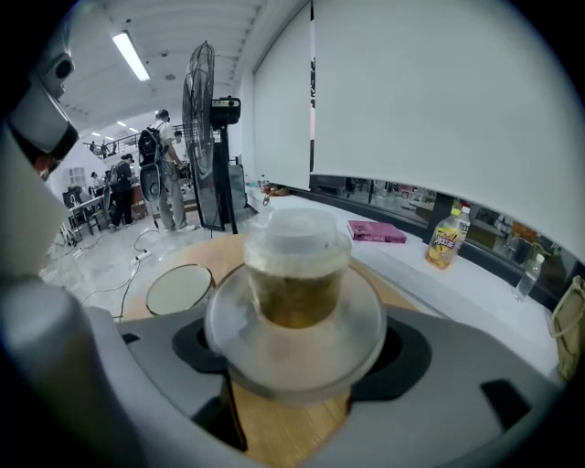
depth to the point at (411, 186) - 0.44 meters.
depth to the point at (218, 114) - 0.55 meters.
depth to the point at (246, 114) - 1.83 meters.
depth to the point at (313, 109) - 0.79 meters.
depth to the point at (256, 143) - 1.91 meters.
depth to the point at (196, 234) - 1.43 meters.
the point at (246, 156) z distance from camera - 2.12 meters.
